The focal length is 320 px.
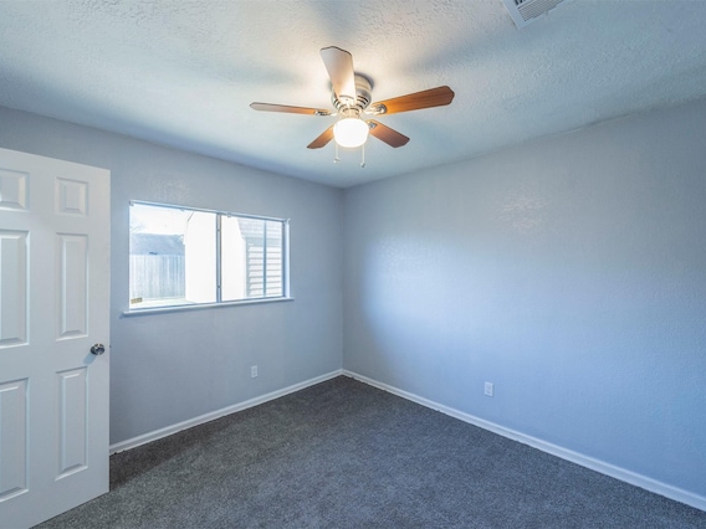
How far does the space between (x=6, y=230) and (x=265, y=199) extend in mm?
1986

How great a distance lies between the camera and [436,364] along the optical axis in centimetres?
322

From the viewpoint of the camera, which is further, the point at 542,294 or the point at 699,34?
the point at 542,294

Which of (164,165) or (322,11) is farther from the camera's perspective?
(164,165)

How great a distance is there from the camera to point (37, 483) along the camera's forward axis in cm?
172

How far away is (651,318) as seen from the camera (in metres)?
2.13

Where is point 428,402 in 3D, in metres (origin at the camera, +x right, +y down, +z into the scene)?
(0.76, 1.41, 3.28)

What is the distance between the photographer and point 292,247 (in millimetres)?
3591

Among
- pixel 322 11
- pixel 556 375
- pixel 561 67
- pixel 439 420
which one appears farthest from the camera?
pixel 439 420

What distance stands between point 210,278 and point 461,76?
2576mm

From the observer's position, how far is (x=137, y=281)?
2.56 m

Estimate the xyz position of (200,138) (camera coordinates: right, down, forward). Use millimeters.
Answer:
(-1200, -990, 2478)

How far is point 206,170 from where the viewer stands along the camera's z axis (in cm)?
289

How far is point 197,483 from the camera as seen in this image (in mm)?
2066

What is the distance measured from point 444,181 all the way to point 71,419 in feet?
11.0

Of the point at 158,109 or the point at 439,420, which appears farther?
the point at 439,420

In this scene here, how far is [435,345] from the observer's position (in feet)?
10.6

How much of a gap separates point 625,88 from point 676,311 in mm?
1386

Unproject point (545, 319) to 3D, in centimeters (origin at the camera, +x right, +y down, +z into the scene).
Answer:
(151, 44, 257)

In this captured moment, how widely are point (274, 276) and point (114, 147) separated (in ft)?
5.94

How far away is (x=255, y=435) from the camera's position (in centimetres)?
266

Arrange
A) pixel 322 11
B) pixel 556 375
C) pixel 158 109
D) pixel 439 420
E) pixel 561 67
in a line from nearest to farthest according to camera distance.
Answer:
pixel 322 11 → pixel 561 67 → pixel 158 109 → pixel 556 375 → pixel 439 420

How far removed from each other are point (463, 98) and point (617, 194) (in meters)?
1.30
